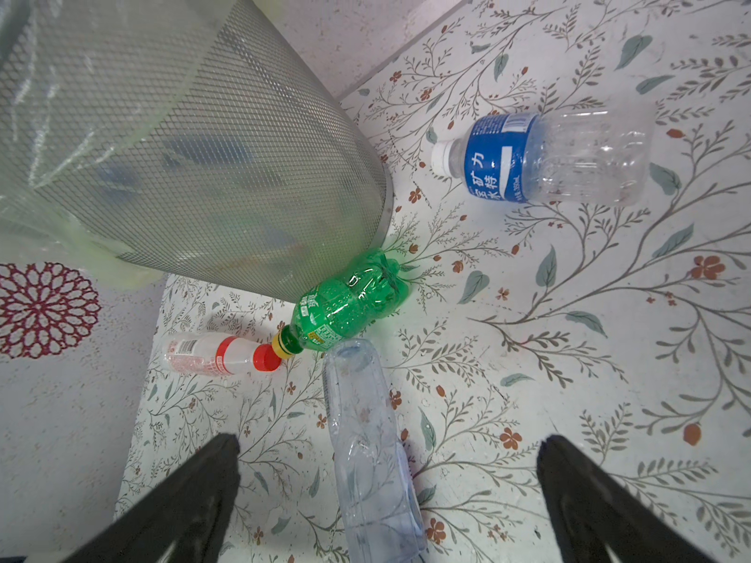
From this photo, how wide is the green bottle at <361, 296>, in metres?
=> I'd estimate 0.058 m.
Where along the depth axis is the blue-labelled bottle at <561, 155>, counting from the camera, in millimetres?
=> Its depth is about 222 mm.
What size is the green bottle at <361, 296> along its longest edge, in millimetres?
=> 163 mm end to end.
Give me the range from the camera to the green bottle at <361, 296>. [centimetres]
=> About 29.3 cm from the camera.
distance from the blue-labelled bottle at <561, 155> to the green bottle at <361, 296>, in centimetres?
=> They're about 19.0 cm apart.
